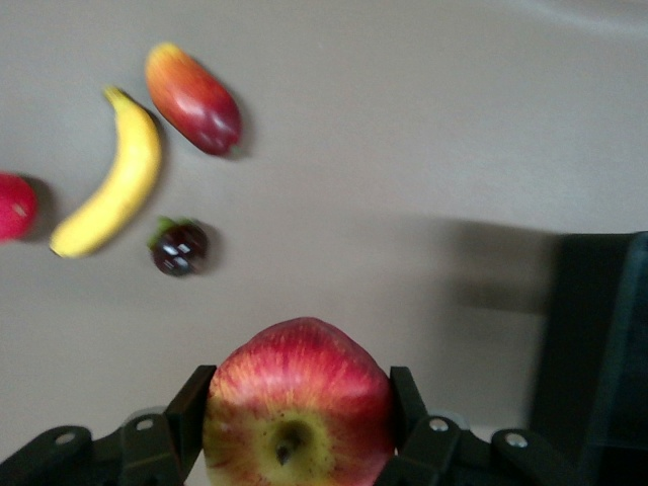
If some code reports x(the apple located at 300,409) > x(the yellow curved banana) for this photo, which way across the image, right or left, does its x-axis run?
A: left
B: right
B
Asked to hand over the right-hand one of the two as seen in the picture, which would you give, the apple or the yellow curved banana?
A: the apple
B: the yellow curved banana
A
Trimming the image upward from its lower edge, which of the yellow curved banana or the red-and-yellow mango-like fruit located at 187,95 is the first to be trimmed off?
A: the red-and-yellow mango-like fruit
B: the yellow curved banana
B
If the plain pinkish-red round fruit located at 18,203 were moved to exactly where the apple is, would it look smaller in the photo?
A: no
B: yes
A
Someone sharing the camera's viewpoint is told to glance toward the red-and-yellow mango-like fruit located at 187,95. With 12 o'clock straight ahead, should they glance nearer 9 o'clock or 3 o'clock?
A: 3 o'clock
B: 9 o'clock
B
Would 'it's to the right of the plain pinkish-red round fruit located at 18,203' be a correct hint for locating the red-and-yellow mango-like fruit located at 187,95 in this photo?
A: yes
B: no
A
